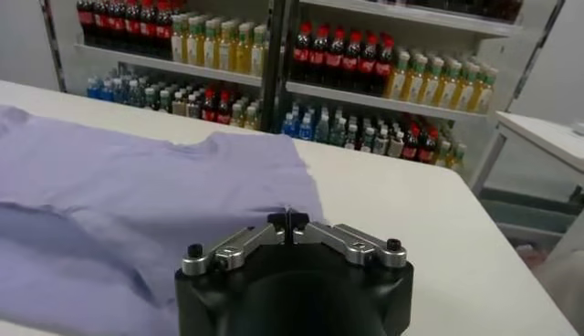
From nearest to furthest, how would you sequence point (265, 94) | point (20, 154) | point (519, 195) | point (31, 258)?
point (31, 258)
point (20, 154)
point (265, 94)
point (519, 195)

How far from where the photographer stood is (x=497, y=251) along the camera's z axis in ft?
1.230

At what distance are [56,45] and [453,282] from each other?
1634 mm

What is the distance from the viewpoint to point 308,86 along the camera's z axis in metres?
1.308

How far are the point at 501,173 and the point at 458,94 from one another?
1140mm

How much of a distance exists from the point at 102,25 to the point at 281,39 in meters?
0.795

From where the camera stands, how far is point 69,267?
27.1 centimetres

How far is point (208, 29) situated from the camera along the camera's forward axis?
1.283 m

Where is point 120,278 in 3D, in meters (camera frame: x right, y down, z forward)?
(-0.157, 0.099, 0.268)

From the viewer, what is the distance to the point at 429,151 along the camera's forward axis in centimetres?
137.7

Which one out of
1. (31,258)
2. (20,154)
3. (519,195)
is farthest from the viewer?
(519,195)

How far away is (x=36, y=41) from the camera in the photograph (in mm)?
1893

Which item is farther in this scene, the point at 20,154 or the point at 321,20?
the point at 321,20

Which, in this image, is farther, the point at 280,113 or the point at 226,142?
the point at 280,113

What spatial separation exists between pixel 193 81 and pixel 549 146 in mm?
1527

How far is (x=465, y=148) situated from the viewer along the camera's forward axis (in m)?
1.379

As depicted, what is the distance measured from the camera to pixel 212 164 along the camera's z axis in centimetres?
44.9

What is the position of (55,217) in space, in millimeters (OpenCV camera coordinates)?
(-252, 51, 311)

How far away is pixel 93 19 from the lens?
1279 mm

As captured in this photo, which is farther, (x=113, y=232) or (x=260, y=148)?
(x=260, y=148)

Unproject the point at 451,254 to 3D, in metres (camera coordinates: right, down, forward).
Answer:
(0.189, 0.103, 0.360)

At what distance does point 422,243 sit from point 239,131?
38.4cm

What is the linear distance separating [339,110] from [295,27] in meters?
0.455
